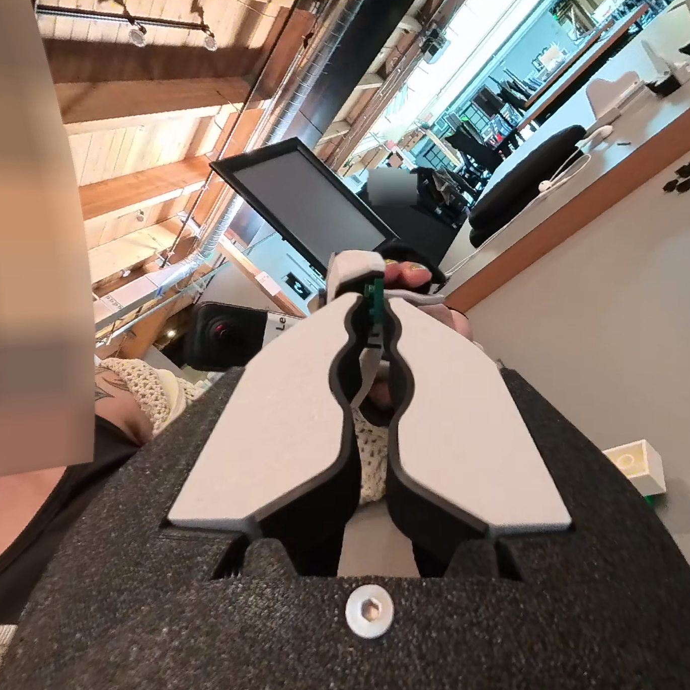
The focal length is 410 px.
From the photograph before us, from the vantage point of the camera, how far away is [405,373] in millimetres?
94

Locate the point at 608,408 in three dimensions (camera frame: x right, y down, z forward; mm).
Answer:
(132, 30, 191)

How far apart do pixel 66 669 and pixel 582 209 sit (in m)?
0.47

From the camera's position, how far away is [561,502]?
0.07 m

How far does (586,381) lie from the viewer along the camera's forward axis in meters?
0.22

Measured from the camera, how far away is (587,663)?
45 millimetres

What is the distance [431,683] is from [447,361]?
2.47 inches

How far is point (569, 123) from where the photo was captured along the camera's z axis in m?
0.81

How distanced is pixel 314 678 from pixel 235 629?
11 mm

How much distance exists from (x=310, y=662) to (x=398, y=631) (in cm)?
1.0

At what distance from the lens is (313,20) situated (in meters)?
4.38

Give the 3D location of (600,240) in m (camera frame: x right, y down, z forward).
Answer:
(0.229, -0.094, 0.338)

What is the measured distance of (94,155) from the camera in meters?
4.05

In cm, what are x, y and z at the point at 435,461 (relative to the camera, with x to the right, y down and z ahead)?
(1.7, 2.1, 7.3)

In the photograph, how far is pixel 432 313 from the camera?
205 mm

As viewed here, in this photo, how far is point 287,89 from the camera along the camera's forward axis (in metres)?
4.61
